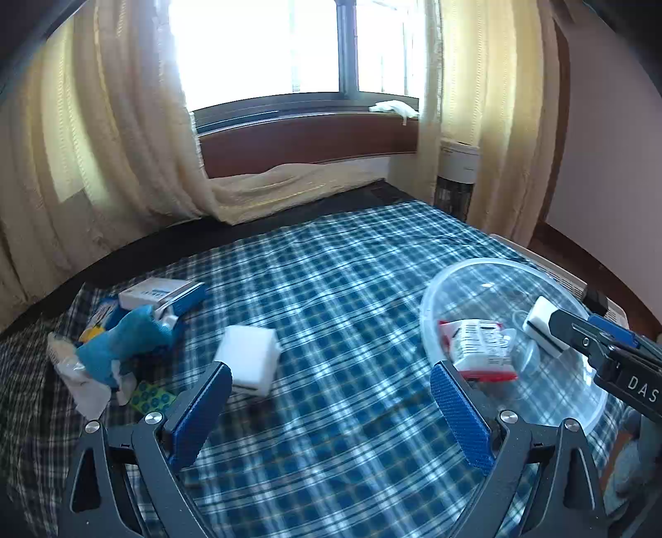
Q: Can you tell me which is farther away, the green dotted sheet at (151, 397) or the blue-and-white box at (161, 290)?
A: blue-and-white box
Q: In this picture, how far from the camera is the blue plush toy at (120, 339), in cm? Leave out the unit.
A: 16.8
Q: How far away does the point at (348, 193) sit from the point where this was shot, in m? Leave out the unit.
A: 0.497
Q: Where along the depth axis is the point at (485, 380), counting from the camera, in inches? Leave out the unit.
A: 6.9
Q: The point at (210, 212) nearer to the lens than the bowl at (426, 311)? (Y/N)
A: N
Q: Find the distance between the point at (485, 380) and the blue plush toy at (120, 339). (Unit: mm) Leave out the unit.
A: 319
